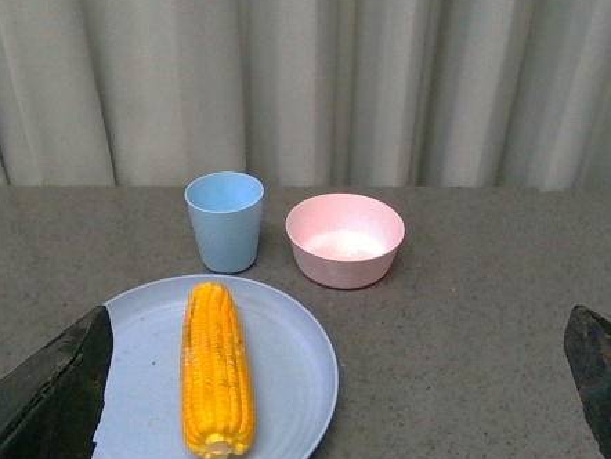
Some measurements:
Query: gripper aperture needed for the bowl @ column 344, row 237? (in millimetres) Just the number.
Result: 113
Query: What's the distance between the corn @ column 216, row 379 and the cup @ column 231, row 248? (in millimetres) Just the number.
Result: 178
Query: Please compare the corn @ column 216, row 379 and the cup @ column 231, row 248 and say which is nearer to the camera.
Result: corn
Query: How far back from the lens is the bowl @ column 344, row 237? (in millimetres) Just the number.
Result: 606
